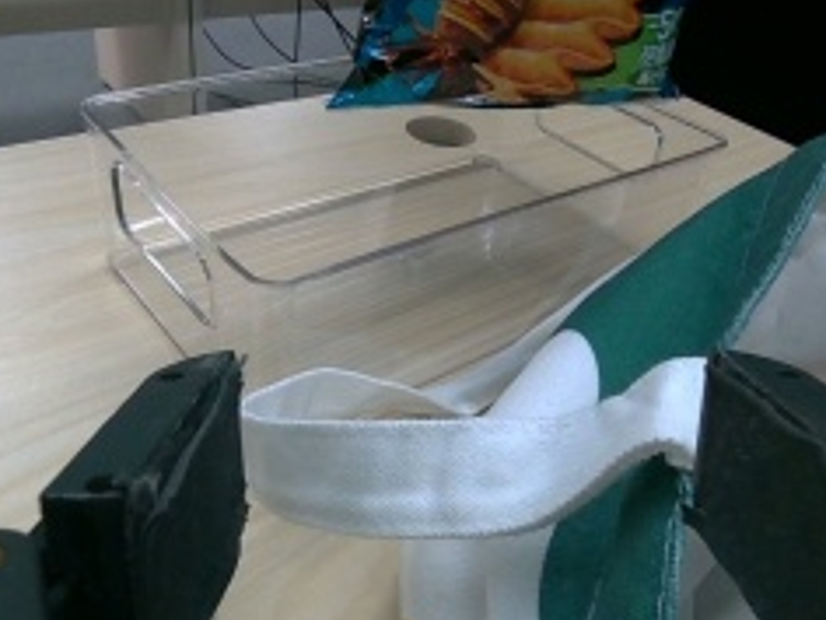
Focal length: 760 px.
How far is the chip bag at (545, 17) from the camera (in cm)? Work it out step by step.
Physical size ≈ 13.0 cm
Opposite edges: (365, 17), (677, 17)
Apparent size = 677 − 365 = 312 px
Distance from the camera = focal length × physical size / apparent size = 760 × 13.0 / 312 = 31.7 cm
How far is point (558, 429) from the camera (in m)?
0.144
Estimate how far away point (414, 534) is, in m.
0.151
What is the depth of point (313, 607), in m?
0.233
